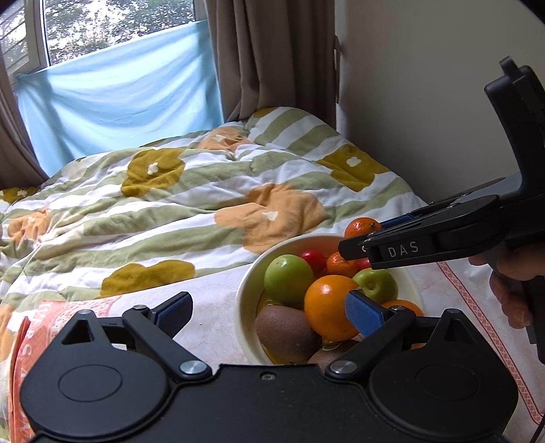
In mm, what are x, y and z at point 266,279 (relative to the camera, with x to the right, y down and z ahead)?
(-2, 44, 260)

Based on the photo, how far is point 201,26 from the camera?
918 mm

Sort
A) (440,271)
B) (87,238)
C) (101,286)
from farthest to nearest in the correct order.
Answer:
(87,238) → (101,286) → (440,271)

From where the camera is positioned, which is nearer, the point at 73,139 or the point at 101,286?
the point at 101,286

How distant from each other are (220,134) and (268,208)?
1.761 ft

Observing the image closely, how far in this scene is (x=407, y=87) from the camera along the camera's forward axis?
74.8 centimetres

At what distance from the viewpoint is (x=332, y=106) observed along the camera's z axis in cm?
121.6

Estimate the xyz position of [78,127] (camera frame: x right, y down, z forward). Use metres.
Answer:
(-1.055, -0.606, 1.021)

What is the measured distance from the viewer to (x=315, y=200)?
0.678m

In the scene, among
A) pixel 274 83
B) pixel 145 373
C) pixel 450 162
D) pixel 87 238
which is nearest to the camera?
pixel 145 373

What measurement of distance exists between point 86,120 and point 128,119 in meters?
0.257

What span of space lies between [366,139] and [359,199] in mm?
599

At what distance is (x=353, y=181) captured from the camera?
760 millimetres

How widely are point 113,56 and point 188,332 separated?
4.558 ft

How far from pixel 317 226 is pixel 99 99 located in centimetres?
129.2

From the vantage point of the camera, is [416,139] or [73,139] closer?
[416,139]

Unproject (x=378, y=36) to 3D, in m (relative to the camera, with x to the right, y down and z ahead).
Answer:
(0.462, -0.842, 0.745)

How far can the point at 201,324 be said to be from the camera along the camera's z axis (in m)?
0.267

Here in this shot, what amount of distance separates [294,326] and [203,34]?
1.368 meters

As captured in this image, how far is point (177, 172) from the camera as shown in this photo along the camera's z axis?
764 mm

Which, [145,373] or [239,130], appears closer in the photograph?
[145,373]

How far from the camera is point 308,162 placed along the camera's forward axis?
0.786 meters

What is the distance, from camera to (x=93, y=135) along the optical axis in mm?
1088
